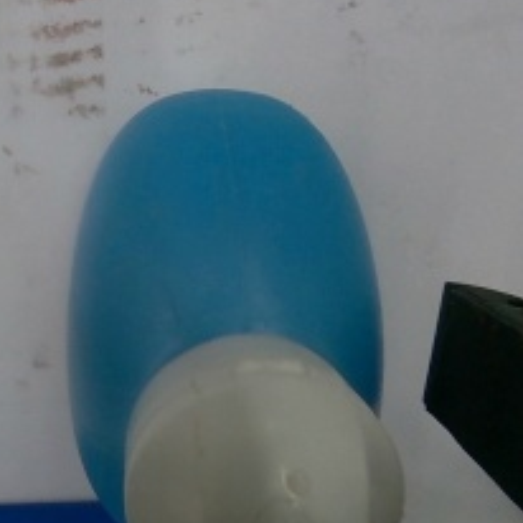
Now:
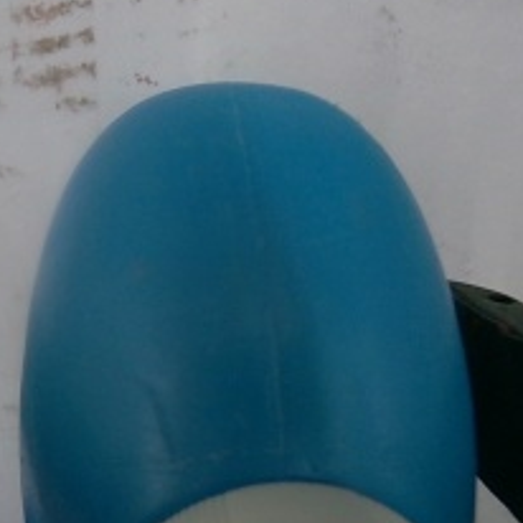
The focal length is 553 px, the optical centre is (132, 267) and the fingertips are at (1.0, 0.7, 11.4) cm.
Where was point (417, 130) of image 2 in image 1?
[384, 138]
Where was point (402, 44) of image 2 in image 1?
[370, 63]
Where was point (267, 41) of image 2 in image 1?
[254, 59]
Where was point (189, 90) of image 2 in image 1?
[185, 95]
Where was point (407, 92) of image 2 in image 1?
[374, 105]
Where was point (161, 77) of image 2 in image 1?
[161, 88]
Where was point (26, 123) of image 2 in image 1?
[42, 126]
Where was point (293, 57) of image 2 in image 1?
[275, 72]
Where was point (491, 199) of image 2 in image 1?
[448, 198]
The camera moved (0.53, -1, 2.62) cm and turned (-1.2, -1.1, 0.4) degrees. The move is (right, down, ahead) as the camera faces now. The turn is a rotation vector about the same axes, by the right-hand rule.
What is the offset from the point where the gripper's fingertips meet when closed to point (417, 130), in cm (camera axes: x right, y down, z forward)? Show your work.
In image 1: (384, 138)
Lens distortion: small
Without the rotation = (384, 138) rotated by (1.2, 1.1, -0.4) degrees = (397, 123)
Parallax in x = 397 − 417 = -20 px
Pixels from centre = 397 − 132 = 265 px
Depth = (focal length × move right − pixels from centre × move ahead) ÷ parallax = (553 × 0.53 − 265 × 2.62) ÷ (-20) = (293.09 − 694.3) ÷ (-20) = -401.21 ÷ (-20) = 20.1 cm
Right of the camera = (x − centre x) × depth ÷ focal length = (417 − 132) × 20.1 ÷ 553 = 10.4 cm
Down from the camera = (y − centre y) × depth ÷ focal length = (130 − 267) × 20.1 ÷ 553 = -5.0 cm
From the fingertips = (right, down, depth) − fingertips = (10.4, -5.0, 20.1) − (1.0, 0.7, 11.4) = (9.4, -5.7, 8.7) cm
Between the fingers? no
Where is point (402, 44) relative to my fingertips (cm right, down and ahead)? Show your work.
In image 1: (370, 63)
Lens distortion: small
Without the rotation = (370, 63) rotated by (1.2, 1.1, -0.4) degrees = (383, 46)
Parallax in x = 383 − 402 = -19 px
Pixels from centre = 383 − 132 = 251 px
Depth = (focal length × move right − pixels from centre × move ahead) ÷ parallax = (553 × 0.53 − 251 × 2.62) ÷ (-19) = (293.09 − 657.62) ÷ (-19) = -364.53 ÷ (-19) = 19.2 cm
Right of the camera = (x − centre x) × depth ÷ focal length = (402 − 132) × 19.2 ÷ 553 = 9.4 cm
Down from the camera = (y − centre y) × depth ÷ focal length = (44 − 267) × 19.2 ÷ 553 = -7.7 cm
From the fingertips = (right, down, depth) − fingertips = (9.4, -7.7, 19.2) − (1.0, 0.7, 11.4) = (8.4, -8.4, 7.8) cm
Between the fingers? no
